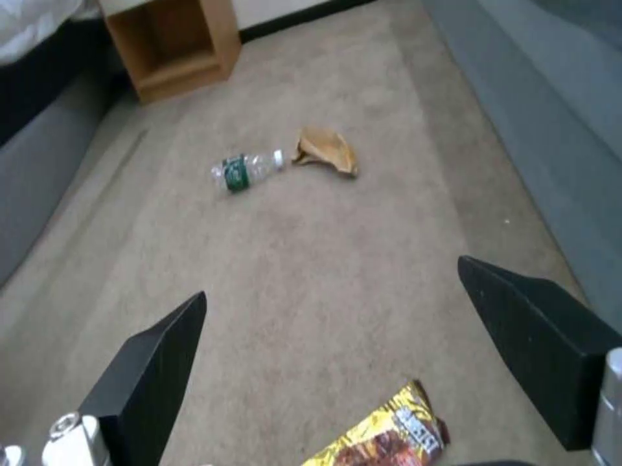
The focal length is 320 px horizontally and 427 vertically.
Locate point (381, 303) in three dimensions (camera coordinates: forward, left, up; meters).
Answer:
(0.512, -0.114, -0.089)

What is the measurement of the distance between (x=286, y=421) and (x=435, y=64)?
33.21 inches

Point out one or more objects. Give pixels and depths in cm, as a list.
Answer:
- packet (382, 439): 38.6 cm

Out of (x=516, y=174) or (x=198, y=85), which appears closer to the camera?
(x=516, y=174)

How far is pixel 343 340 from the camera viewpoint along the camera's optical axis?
1.605 ft

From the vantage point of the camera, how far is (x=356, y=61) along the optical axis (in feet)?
3.535

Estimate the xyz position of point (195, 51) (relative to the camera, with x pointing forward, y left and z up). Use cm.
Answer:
(134.9, 48.5, 56.8)

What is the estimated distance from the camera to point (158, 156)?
1.018 meters

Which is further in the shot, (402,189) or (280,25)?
(280,25)

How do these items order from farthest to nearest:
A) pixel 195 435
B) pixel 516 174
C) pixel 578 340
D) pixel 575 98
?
pixel 516 174
pixel 195 435
pixel 575 98
pixel 578 340

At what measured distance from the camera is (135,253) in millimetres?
750

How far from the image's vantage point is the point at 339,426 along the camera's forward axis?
16.43 inches

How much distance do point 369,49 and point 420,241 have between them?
73.0 centimetres

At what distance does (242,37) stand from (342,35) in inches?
20.21

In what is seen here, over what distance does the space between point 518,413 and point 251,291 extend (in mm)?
426

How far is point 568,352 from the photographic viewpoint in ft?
0.250

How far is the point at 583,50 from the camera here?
13.41 inches

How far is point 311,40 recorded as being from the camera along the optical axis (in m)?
1.300
